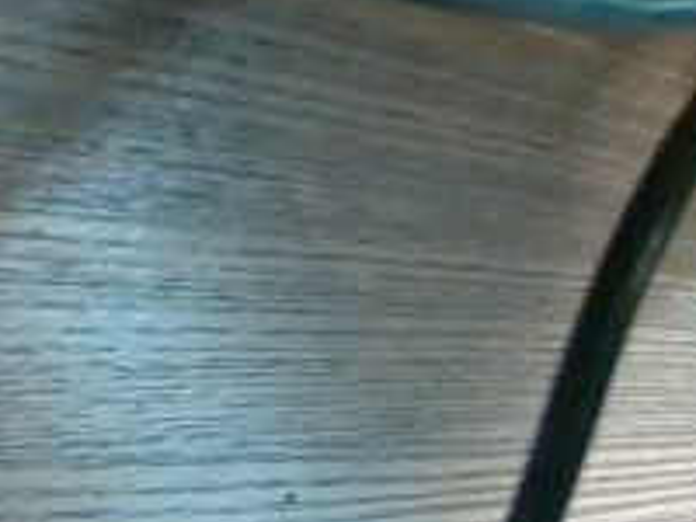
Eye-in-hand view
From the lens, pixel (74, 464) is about 6 inches away.
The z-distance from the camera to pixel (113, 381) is 5 inches.
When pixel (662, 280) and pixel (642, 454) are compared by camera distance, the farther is pixel (642, 454).
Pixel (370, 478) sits 7 inches from the camera.
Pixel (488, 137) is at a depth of 6 inches.
